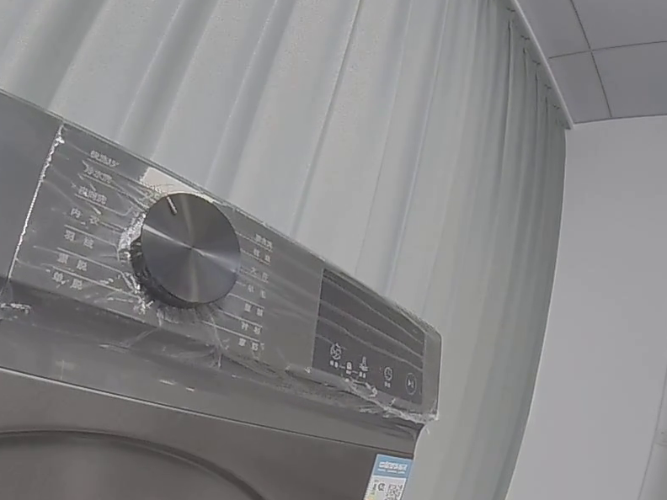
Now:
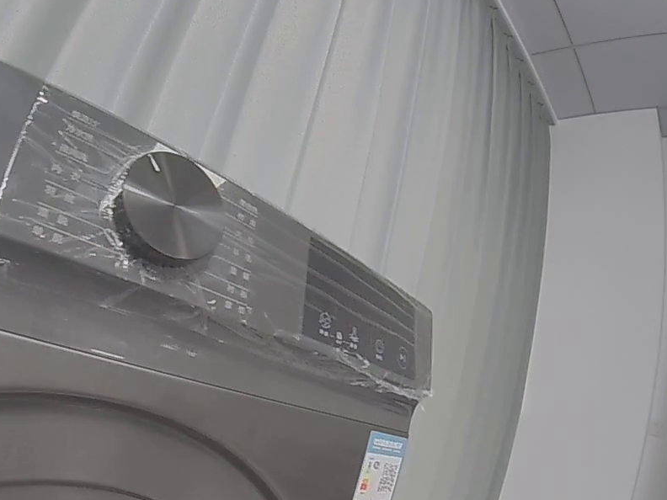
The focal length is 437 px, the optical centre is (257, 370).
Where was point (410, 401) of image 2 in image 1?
[416, 425]
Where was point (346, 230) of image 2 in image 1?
[358, 236]
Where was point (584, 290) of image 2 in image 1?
[596, 297]
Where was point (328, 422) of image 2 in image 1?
[334, 449]
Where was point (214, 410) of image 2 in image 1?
[226, 441]
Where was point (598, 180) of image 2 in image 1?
[612, 186]
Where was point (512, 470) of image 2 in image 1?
[518, 475]
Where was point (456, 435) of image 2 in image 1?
[463, 440]
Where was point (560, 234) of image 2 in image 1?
[573, 240]
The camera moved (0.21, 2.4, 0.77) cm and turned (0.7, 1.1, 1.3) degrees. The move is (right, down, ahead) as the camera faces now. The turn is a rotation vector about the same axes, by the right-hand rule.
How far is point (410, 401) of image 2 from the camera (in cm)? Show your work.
In image 1: (416, 425)
Lens distortion: small
Corrected for the turn = (416, 425) rotated by (-0.7, -1.1, -1.3) degrees = (408, 427)
Parallax in y = 427 - 401 = 26 px
Pixels from centre = 427 - 370 = 57 px
Depth = (focal length * move down - pixels from centre * move ahead) / parallax = (437 * 2.4 - 57 * 0.77) / 26 = (1048.8 - 43.89) / 26 = 1004.91 / 26 = 38.7 cm
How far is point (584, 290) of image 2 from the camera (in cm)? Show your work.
In image 1: (596, 297)
Lens distortion: too large to triangulate
Depth ~ 207.2 cm
